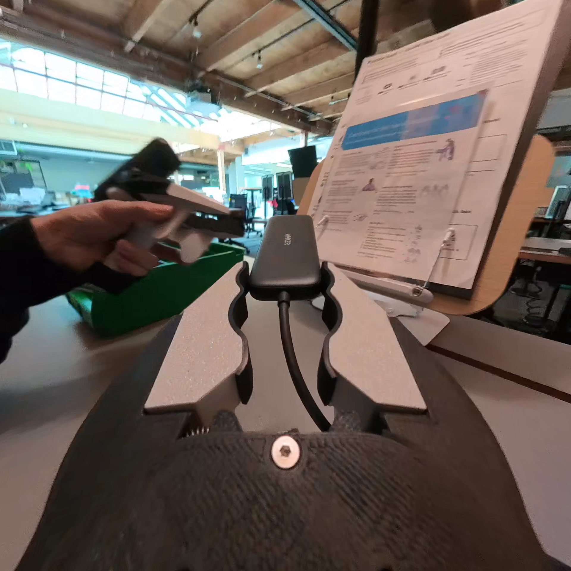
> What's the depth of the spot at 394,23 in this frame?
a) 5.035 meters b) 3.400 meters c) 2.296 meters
b) 3.400 meters
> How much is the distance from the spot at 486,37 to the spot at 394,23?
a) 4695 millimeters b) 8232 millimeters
a) 4695 millimeters
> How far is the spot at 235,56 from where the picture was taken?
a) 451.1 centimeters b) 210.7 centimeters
a) 451.1 centimeters
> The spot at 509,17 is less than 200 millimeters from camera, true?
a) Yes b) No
b) No
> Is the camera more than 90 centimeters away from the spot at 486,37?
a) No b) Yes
a) No
